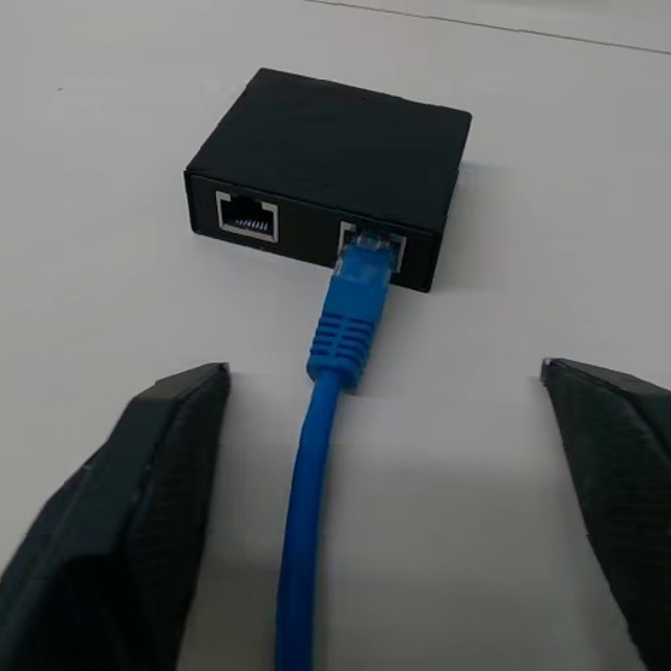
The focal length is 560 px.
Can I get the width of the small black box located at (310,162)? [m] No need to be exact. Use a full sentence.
The real-world width of the small black box located at (310,162) is close to 0.06 m.
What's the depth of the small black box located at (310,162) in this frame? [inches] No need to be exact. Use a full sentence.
The small black box located at (310,162) lies at roughly 5 in from the camera.
